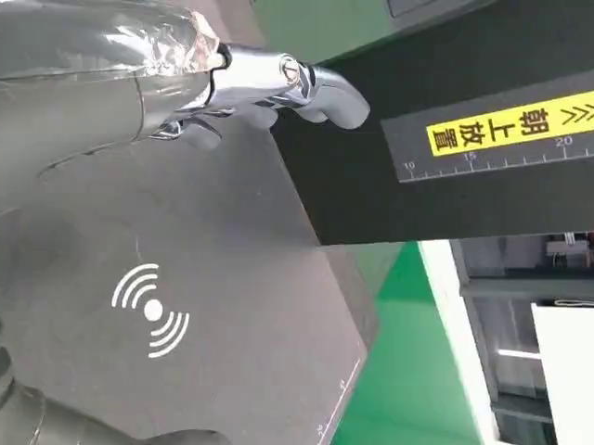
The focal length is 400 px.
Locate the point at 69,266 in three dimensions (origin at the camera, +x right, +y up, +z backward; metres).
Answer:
(-0.103, -0.020, -0.171)

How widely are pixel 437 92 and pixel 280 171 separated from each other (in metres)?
0.125

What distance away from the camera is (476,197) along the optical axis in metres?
0.251

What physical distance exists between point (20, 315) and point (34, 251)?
2.7 centimetres

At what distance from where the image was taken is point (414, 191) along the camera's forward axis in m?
0.269

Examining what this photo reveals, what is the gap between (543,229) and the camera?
24.3 centimetres

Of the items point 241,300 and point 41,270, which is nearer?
point 41,270

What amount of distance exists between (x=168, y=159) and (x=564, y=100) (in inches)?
8.11

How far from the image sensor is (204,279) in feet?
0.776

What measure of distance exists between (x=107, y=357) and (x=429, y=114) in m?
0.217

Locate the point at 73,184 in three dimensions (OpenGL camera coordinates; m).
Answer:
(-0.103, 0.017, -0.176)

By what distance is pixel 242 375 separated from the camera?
0.838 ft

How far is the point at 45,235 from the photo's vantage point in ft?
0.539

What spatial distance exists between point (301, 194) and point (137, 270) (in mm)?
153

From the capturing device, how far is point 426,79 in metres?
0.227

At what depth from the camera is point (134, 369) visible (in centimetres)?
19.4

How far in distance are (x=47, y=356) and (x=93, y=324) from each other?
23 millimetres

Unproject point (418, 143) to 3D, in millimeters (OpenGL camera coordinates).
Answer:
(74, 49, -249)

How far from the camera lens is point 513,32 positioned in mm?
197

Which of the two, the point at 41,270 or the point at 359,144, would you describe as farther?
the point at 359,144
